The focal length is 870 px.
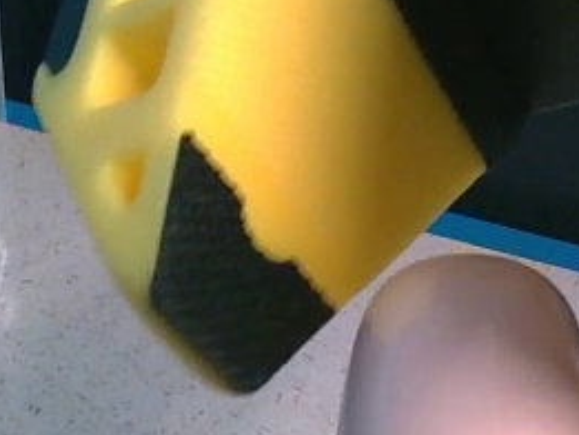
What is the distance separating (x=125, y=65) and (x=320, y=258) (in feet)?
0.090

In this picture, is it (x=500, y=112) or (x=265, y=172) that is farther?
(x=500, y=112)

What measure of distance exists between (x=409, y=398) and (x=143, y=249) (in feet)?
0.082

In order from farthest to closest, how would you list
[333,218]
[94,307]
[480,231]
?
1. [480,231]
2. [94,307]
3. [333,218]

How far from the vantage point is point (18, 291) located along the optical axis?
0.581 m

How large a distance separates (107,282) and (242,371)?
53.2 centimetres

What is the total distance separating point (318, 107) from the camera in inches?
3.58

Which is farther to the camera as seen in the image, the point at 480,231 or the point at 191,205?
the point at 480,231

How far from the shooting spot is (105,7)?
93mm

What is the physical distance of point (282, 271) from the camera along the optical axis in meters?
0.082

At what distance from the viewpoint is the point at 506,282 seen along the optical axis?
0.068m

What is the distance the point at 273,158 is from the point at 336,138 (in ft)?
0.036

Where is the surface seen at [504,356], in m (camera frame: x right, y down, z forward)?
(0.016, 0.010, 0.061)

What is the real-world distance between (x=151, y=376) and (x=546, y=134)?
1.220ft

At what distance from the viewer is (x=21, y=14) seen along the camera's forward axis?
0.864m

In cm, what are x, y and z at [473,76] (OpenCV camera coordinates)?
(2.6, -2.0, 12.3)

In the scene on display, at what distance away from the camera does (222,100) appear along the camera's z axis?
3.14 inches

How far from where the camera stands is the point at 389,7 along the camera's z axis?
10.6 cm

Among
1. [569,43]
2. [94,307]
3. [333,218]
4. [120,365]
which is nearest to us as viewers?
[333,218]

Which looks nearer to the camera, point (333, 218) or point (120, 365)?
point (333, 218)

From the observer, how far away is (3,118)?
904 millimetres

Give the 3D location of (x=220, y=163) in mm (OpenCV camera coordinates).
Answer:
(-6, -5, 78)
